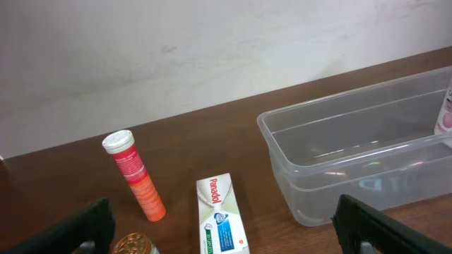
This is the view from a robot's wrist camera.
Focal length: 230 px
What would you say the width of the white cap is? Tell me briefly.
The white cap is roughly 1.2 in across.
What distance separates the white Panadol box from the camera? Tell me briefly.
Seen from the camera, the white Panadol box lies at a depth of 10.1 in.
